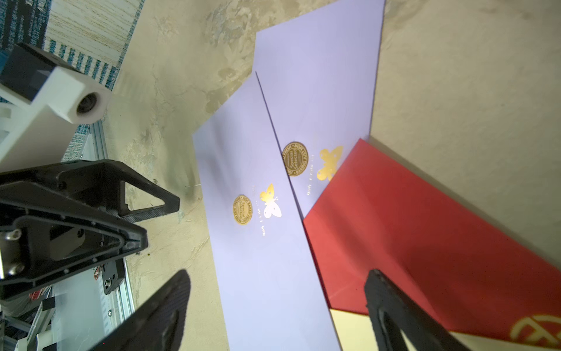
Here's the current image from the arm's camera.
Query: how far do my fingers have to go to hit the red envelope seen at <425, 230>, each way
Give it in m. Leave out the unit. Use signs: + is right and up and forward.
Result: [0.08, 0.02, 0.02]
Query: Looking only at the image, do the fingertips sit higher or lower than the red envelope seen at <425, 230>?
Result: lower
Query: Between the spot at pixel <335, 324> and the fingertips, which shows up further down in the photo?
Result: the spot at pixel <335, 324>
